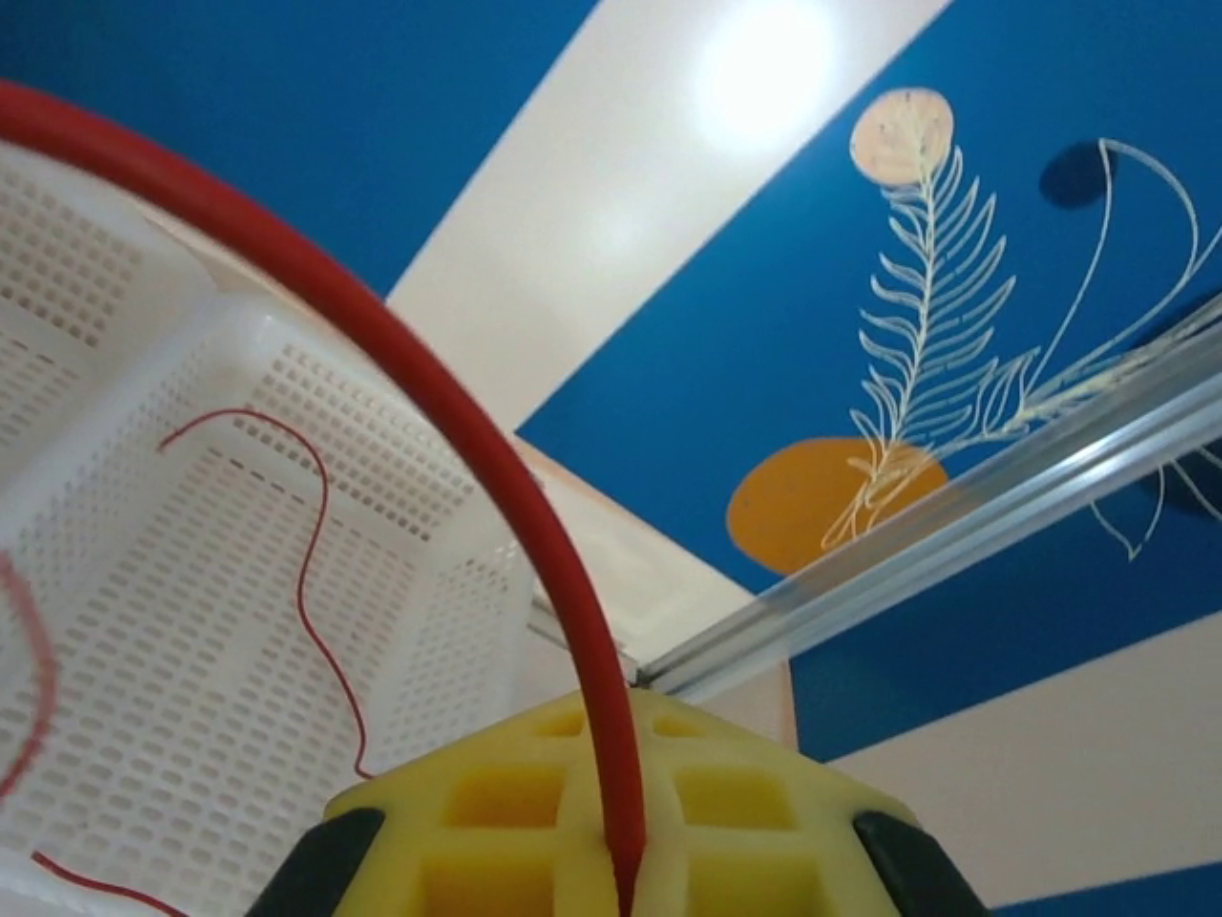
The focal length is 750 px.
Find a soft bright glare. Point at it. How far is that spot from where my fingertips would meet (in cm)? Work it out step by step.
Where the fingertips would meet: pixel (618, 727), depth ≈ 9.4 cm
Soft bright glare: pixel (766, 62), depth ≈ 36.8 cm
Forward = object depth - fingertip depth = 36.8 - 9.4 = 27.4 cm
Right of the fingertips ≈ 7.7 cm
Down from the fingertips ≈ -22.9 cm
Total distance = √(forward² + right² + down²) = √(27.4² + 7.7² + (-22.9)²) = 36.5 cm
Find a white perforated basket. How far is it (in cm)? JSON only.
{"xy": [201, 746], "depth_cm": 40.9}
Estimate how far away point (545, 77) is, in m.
0.384
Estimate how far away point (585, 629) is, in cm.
6.0
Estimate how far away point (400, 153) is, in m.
0.417
